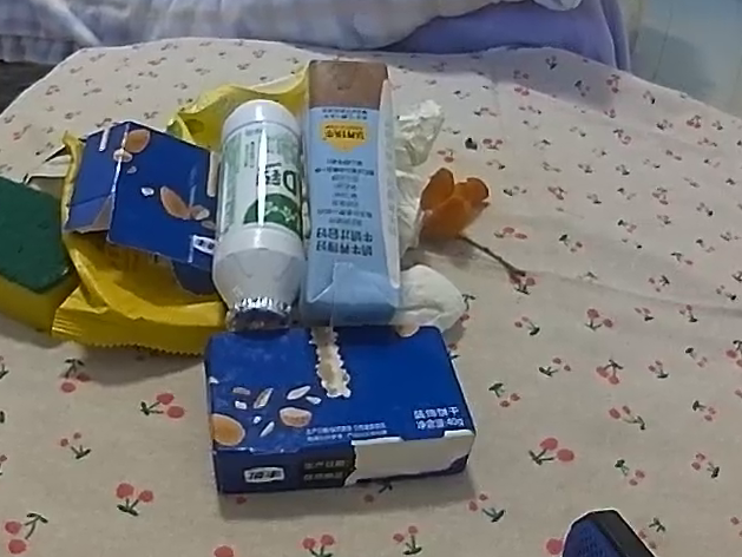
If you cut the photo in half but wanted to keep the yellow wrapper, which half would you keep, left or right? left
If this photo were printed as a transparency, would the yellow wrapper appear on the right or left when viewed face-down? right
